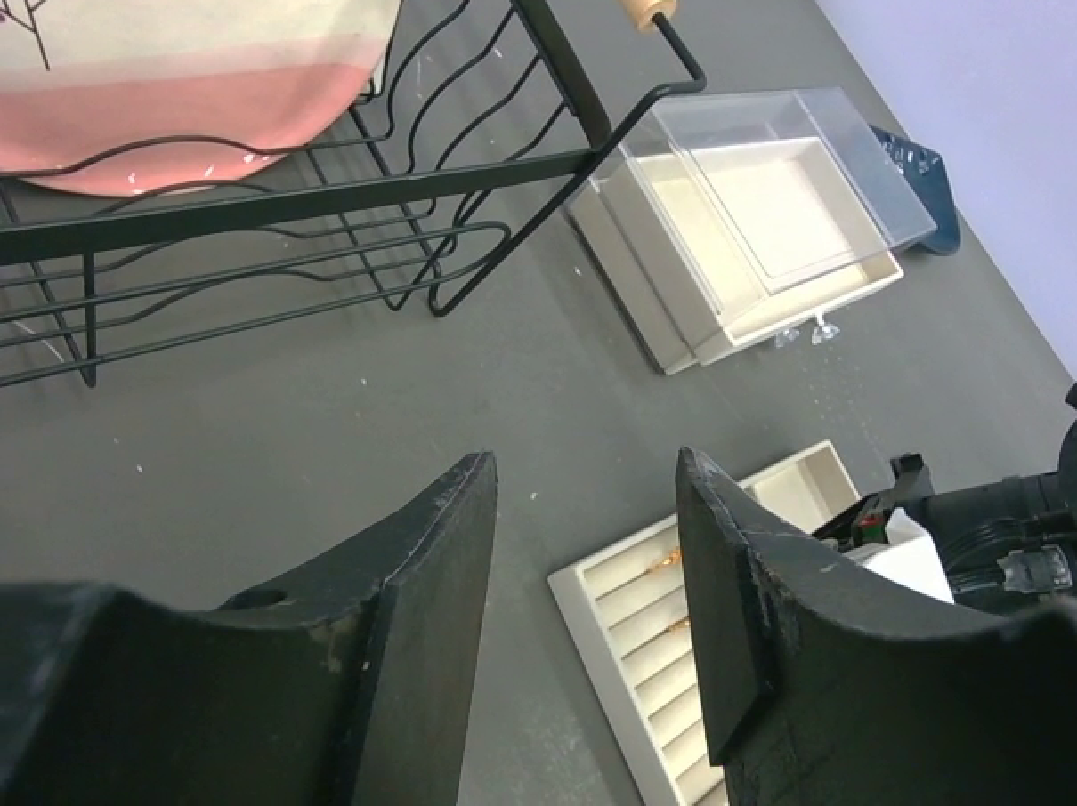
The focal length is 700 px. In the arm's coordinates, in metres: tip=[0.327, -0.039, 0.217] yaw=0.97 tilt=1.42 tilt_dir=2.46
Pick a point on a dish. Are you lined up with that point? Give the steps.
Dish: pixel (246, 48)
Spot straight below the gripper: (372, 630)
Error right in the image ≈ -0.111 m
Error up in the image ≈ 0.227 m
Image right, in the arm's axes = (cos(yaw), sin(yaw)) = (cos(0.97), sin(0.97)) = (0.565, 0.825)
Image up, in the arm's axes = (-sin(yaw), cos(yaw)) = (-0.825, 0.565)
Move = error right * image right + error up * image up = -0.111 * (0.565, 0.825) + 0.227 * (-0.825, 0.565) = (-0.250, 0.037) m
Goal = tip + move = (0.327, -0.039) + (-0.250, 0.037) = (0.077, -0.002) m
Distance to move = sqrt((-0.250)^2 + 0.037^2) = 0.253 m
Lined up (within 0.02 m)? 0.253 >= 0.02, so no
